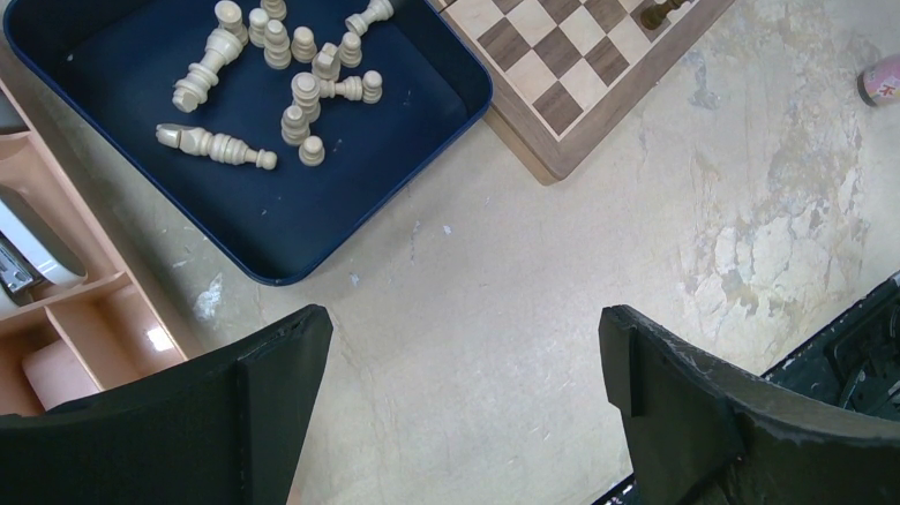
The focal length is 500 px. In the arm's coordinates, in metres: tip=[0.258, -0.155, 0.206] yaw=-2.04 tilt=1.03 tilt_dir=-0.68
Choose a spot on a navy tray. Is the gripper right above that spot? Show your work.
Navy tray: pixel (106, 27)
Going straight down, the gripper lands at: (383, 315)
Gap right in the image ≈ -0.170 m
Gap up in the image ≈ 0.164 m
Image right, in the arm's axes = (cos(yaw), sin(yaw)) = (cos(-2.04), sin(-2.04)) = (-0.452, -0.892)
Image up, in the arm's axes = (-sin(yaw), cos(yaw)) = (0.892, -0.452)
Move = gap right × image right + gap up × image up = -0.170 × (-0.452, -0.892) + 0.164 × (0.892, -0.452) = (0.223, 0.078) m
Goal = tip + move = (0.258, -0.155) + (0.223, 0.078) = (0.481, -0.077) m
Distance to move = √(0.223² + 0.078²) = 0.236 m
Lined up (within 0.02 m)? 0.236 ≥ 0.02, so no
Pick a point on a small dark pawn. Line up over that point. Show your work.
Small dark pawn: pixel (653, 15)
Going straight down, the gripper lands at: (383, 315)
Gap right in the image ≈ 0.193 m
Gap up in the image ≈ 0.237 m
Image right, in the arm's axes = (cos(yaw), sin(yaw)) = (cos(-2.04), sin(-2.04)) = (-0.452, -0.892)
Image up, in the arm's axes = (-sin(yaw), cos(yaw)) = (0.892, -0.452)
Move = gap right × image right + gap up × image up = 0.193 × (-0.452, -0.892) + 0.237 × (0.892, -0.452) = (0.124, -0.279) m
Goal = tip + move = (0.258, -0.155) + (0.124, -0.279) = (0.382, -0.434) m
Distance to move = √(0.124² + (-0.279)²) = 0.305 m
Lined up to begin with (within 0.02 m)? 0.305 ≥ 0.02, so no
